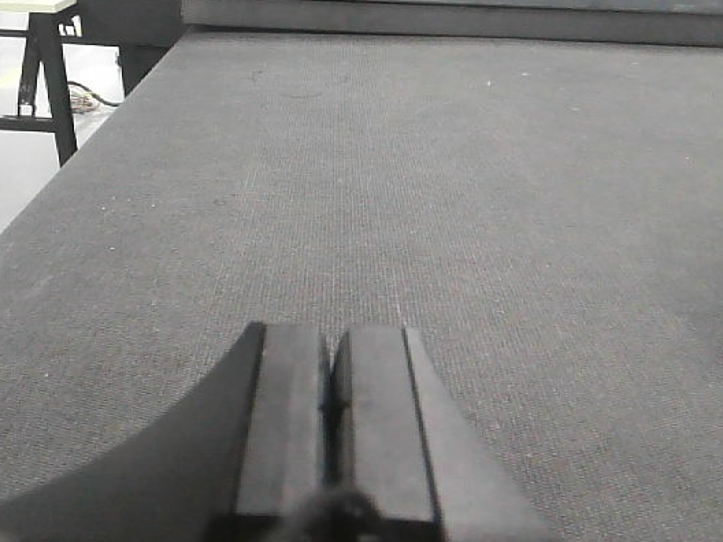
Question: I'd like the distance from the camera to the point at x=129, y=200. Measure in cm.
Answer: 45.3 cm

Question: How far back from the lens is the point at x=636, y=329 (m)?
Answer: 0.357 m

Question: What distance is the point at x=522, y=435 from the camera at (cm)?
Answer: 28.5 cm

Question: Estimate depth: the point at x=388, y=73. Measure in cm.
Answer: 75.8 cm

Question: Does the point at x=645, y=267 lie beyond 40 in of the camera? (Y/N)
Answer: N

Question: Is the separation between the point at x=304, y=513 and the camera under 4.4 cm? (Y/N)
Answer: N

